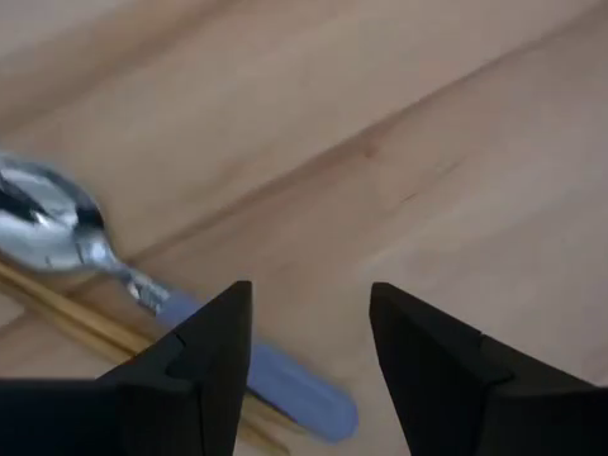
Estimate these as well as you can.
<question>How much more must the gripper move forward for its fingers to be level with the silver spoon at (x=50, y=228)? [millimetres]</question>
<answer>39</answer>
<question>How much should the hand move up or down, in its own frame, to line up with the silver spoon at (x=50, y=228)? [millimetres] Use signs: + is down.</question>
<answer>-7</answer>
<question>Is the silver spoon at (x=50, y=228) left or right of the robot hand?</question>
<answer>left</answer>
